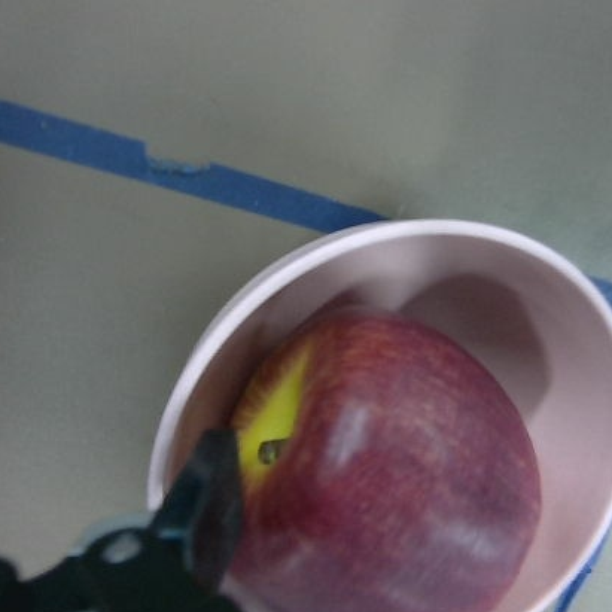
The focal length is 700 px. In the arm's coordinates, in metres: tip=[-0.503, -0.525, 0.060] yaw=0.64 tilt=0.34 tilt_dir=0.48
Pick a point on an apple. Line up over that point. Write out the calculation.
Apple: at (392, 471)
Going straight down, the gripper lands at: (438, 452)
Gap right in the picture ≈ -0.014 m
Gap up in the picture ≈ 0.002 m
Picture right, in the arm's axes = (cos(yaw), sin(yaw)) = (cos(0.64), sin(0.64)) = (0.802, 0.597)
Picture up, in the arm's axes = (-sin(yaw), cos(yaw)) = (-0.597, 0.802)
Move = gap right * picture right + gap up * picture up = -0.014 * (0.802, 0.597) + 0.002 * (-0.597, 0.802) = (-0.012, -0.007) m
Goal = tip + move = (-0.503, -0.525) + (-0.012, -0.007) = (-0.515, -0.532) m
Length of the move = sqrt((-0.012)^2 + (-0.007)^2) = 0.014 m
Lined up before moving (within 0.02 m)? 0.014 < 0.02, so yes
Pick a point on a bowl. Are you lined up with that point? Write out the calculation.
Bowl: at (490, 286)
Going straight down, the gripper lands at: (438, 452)
Gap right in the picture ≈ 0.026 m
Gap up in the picture ≈ 0.029 m
Picture right, in the arm's axes = (cos(yaw), sin(yaw)) = (cos(0.64), sin(0.64)) = (0.802, 0.597)
Picture up, in the arm's axes = (-sin(yaw), cos(yaw)) = (-0.597, 0.802)
Move = gap right * picture right + gap up * picture up = 0.026 * (0.802, 0.597) + 0.029 * (-0.597, 0.802) = (0.004, 0.039) m
Goal = tip + move = (-0.503, -0.525) + (0.004, 0.039) = (-0.499, -0.486) m
Length of the move = sqrt(0.004^2 + 0.039^2) = 0.039 m
Lined up (within 0.02 m)? 0.039 >= 0.02, so no
